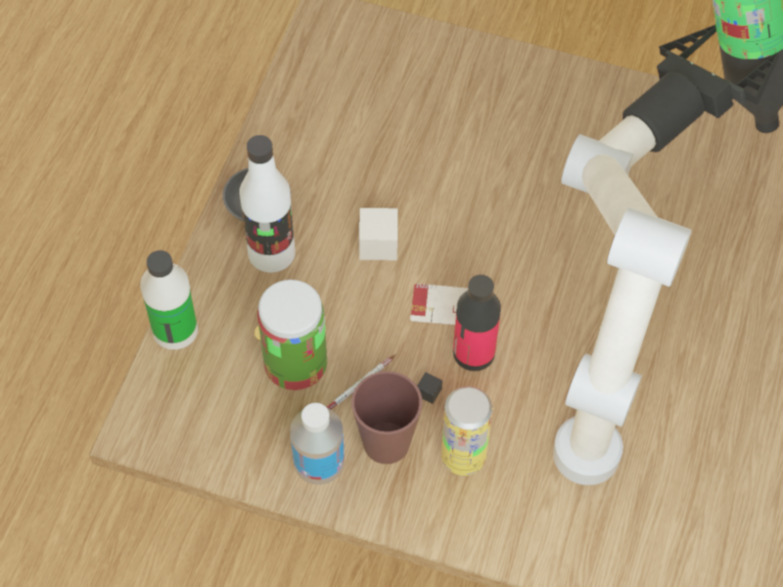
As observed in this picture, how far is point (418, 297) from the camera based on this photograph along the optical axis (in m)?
1.957

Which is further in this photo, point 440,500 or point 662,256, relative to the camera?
point 440,500

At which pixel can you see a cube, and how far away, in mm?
(378, 234), 1950 mm

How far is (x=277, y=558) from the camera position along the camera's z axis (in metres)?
2.614

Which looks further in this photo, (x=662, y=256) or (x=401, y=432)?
(x=401, y=432)

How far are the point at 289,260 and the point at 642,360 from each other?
0.459 meters

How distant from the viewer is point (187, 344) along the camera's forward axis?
192.0 centimetres

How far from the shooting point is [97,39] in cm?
318.2

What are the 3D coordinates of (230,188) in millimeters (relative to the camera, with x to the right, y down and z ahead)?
(-209, -136, 2021)

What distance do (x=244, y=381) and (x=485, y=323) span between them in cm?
31.1

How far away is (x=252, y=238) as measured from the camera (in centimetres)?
192.0

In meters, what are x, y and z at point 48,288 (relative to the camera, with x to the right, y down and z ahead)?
(-0.634, -0.010, 2.880)

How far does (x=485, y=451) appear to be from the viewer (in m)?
1.808

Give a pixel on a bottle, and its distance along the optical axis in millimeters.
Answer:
(477, 325), 1808 millimeters

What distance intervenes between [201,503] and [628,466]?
40.65 inches

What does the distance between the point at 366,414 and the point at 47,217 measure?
132.3 cm

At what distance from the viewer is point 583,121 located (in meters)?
2.100

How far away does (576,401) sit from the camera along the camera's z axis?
5.534ft

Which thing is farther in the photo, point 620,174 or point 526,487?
point 526,487
